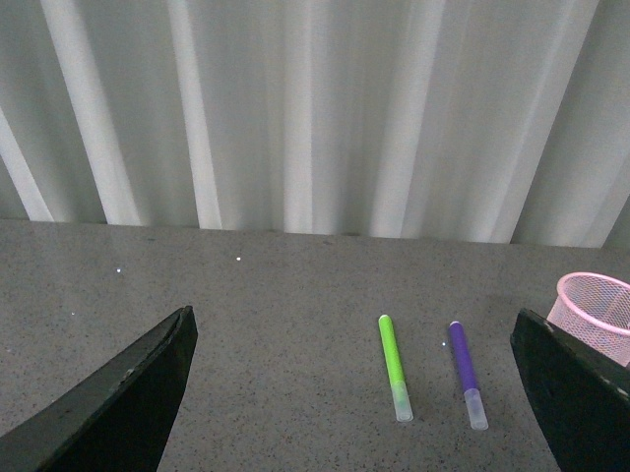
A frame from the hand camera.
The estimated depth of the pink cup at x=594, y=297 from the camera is 42.5 cm.
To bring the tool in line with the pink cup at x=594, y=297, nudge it right.
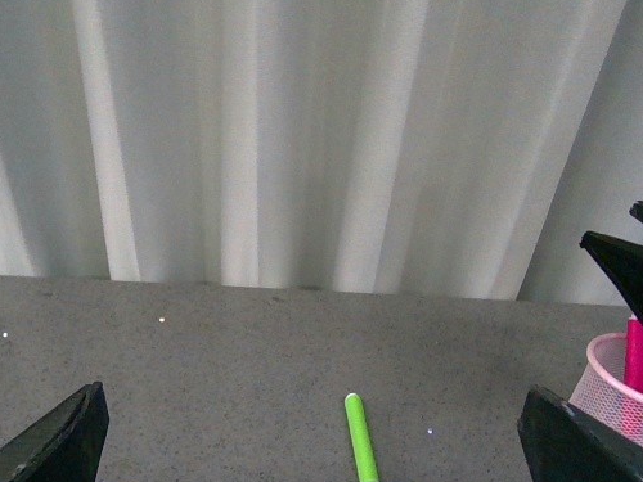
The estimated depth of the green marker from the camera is 41.2 cm.
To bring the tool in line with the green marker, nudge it right.
